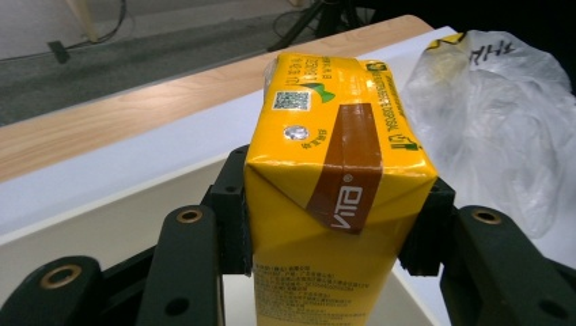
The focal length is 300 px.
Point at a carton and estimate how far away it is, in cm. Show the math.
Location: (336, 177)
Opposite edges: (246, 188), (431, 188)
Size in the image = 431 − 246 = 185 px
Actual size ≈ 4.4 cm
Distance from the camera = focal length × actual size / size in the image = 300 × 4.4 / 185 = 7.1 cm
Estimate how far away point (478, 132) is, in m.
0.242
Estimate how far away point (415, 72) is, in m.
0.325
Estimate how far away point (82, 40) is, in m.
1.318
